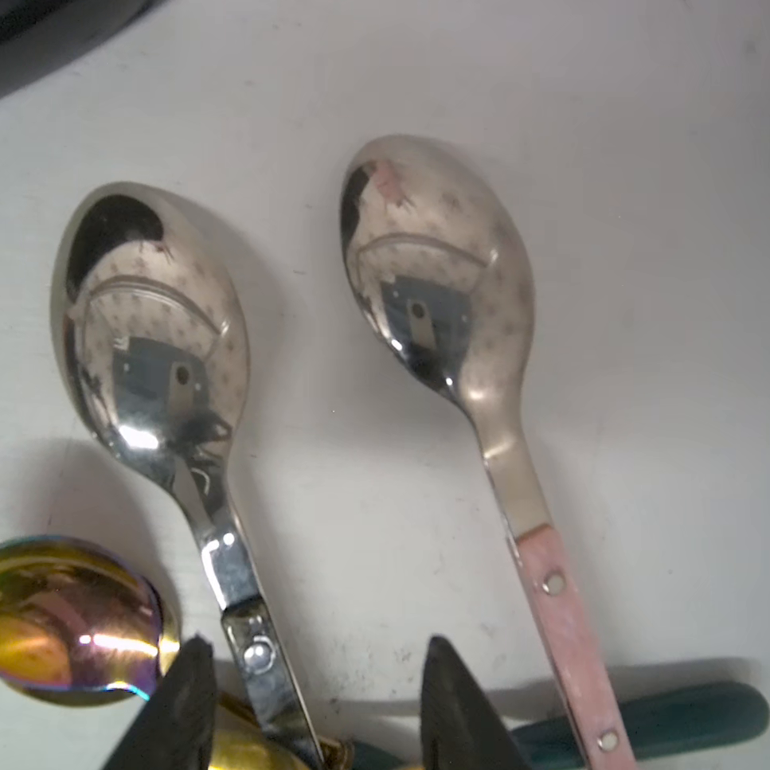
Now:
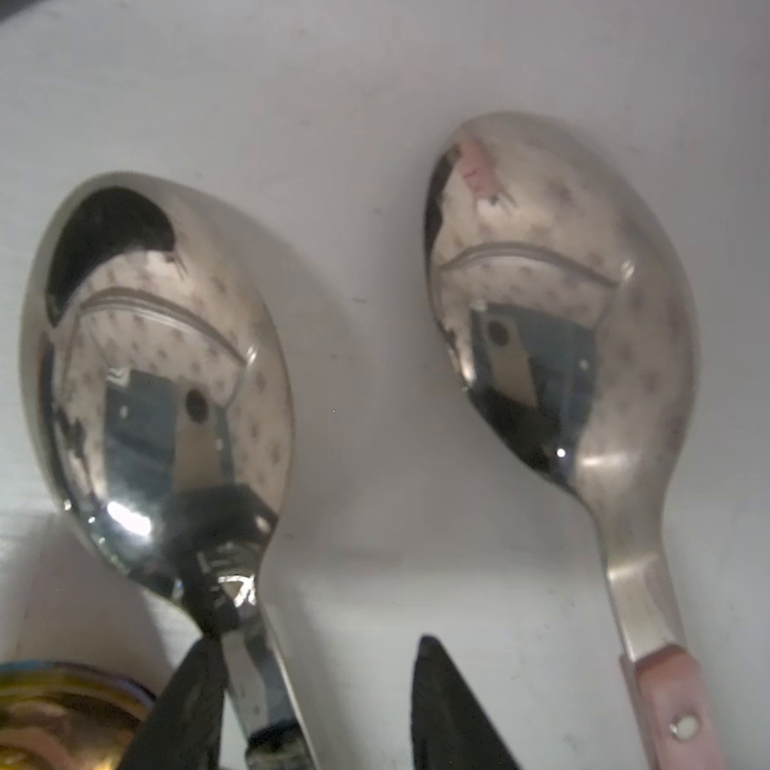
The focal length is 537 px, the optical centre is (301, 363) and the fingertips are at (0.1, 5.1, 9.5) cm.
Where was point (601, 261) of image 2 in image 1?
[477, 248]
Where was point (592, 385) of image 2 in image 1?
[469, 331]
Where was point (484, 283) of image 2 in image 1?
[392, 262]
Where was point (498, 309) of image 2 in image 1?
[407, 284]
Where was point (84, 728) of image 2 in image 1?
[92, 599]
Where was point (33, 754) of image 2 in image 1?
[56, 618]
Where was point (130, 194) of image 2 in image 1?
[129, 200]
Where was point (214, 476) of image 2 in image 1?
[194, 407]
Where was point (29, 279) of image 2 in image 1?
[55, 261]
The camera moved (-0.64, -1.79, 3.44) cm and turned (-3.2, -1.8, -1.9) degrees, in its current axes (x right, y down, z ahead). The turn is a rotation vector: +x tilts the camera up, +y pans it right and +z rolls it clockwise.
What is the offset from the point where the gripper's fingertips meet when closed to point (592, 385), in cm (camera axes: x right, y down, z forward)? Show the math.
In image 1: (469, 331)
Lens distortion: small
Without the rotation = (469, 331) rotated by (3.2, 1.8, 1.9) degrees = (490, 306)
Disparity in x = 490 - 592 = -102 px
Pixels from centre = 490 - 301 = 189 px
Depth = (focal length * move right - pixels from centre * move ahead) / disparity = (537 * (-0.64) - 189 * 3.44) / (-102) = (-343.68 - 650.16) / (-102) = -993.84 / (-102) = 9.7 cm
Right of the camera = (x - centre x) * depth / focal length = (592 - 301) * 9.7 / 537 = 5.3 cm
Down from the camera = (y - centre y) * depth / focal length = (385 - 363) * 9.7 / 537 = 0.4 cm
Offset = (right, down, depth) - fingertips = (5.3, 0.4, 9.7) - (0.1, 5.1, 9.5) = (5.2, -4.7, 0.2) cm
Would the fingertips close on that exact spot? no
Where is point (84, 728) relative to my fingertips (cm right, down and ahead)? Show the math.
In image 1: (92, 599)
Lens distortion: small
Without the rotation = (92, 599) rotated by (3.2, 1.8, 1.9) degrees = (109, 555)
Disparity in y = 555 - 728 = -173 px
Pixels from centre = 555 - 363 = 192 px
Depth = (focal length * move down - pixels from centre * move ahead) / disparity = (537 * (-1.79) - 192 * 3.44) / (-173) = (-961.23 - 660.48) / (-173) = -1621.71 / (-173) = 9.4 cm
Right of the camera ≈ -3.8 cm
Down from the camera ≈ 6.0 cm
Offset = (right, down, depth) - fingertips = (-3.8, 6.0, 9.4) - (0.1, 5.1, 9.5) = (-3.9, 0.9, -0.1) cm
Would the fingertips close on that exact spot? maybe
